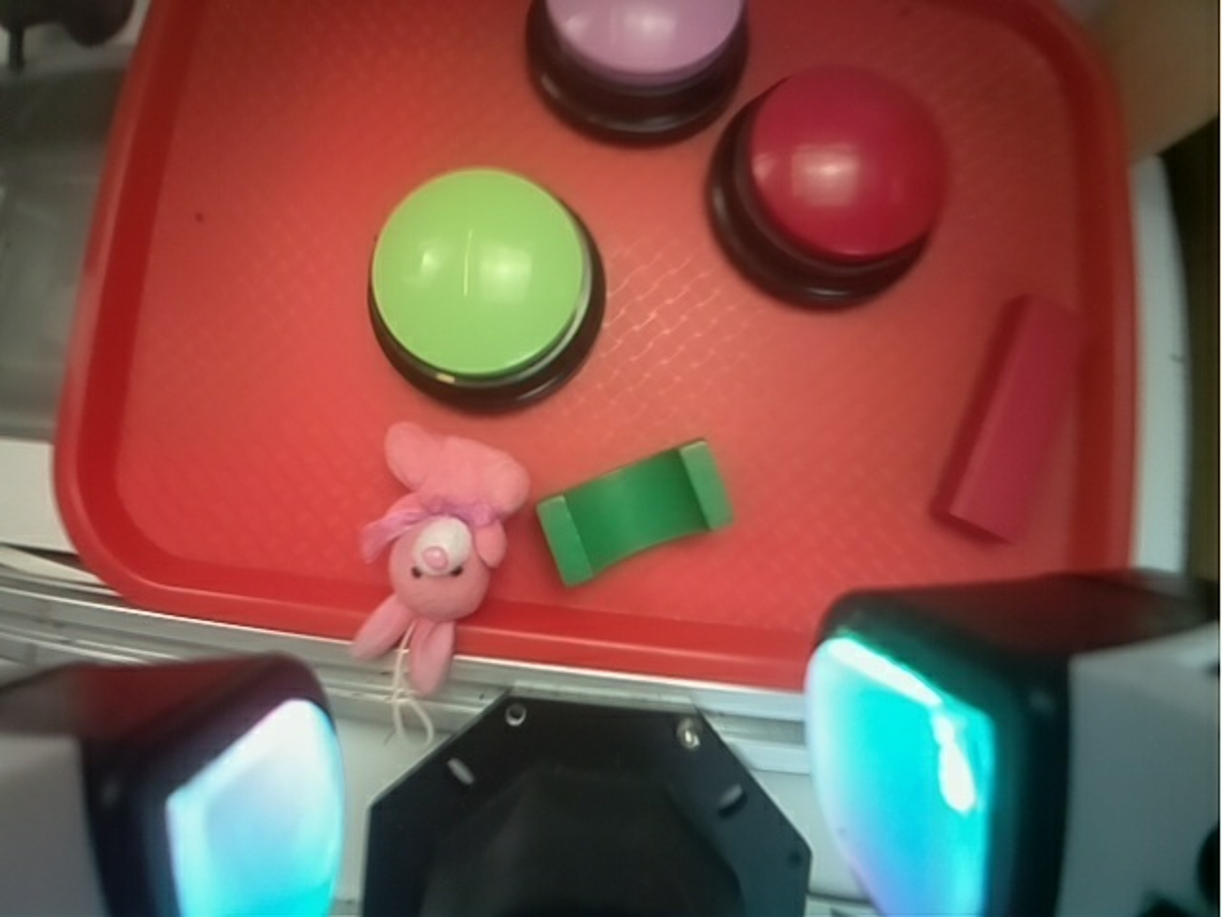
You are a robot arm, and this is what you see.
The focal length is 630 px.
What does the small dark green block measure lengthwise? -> 6.0 cm
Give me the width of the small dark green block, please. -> 3.0 cm
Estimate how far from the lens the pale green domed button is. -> 20.3 cm
